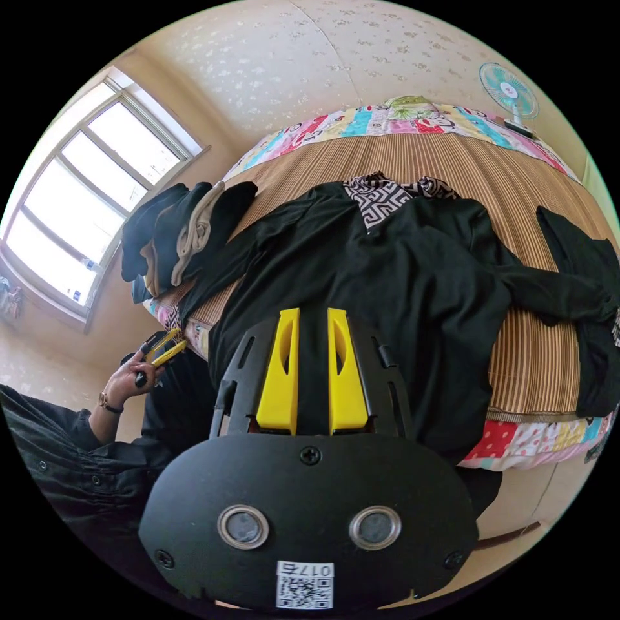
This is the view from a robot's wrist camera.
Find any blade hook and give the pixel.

The camera can't see the blade hook from here.

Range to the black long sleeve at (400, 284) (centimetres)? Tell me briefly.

Its depth is about 20.7 centimeters.

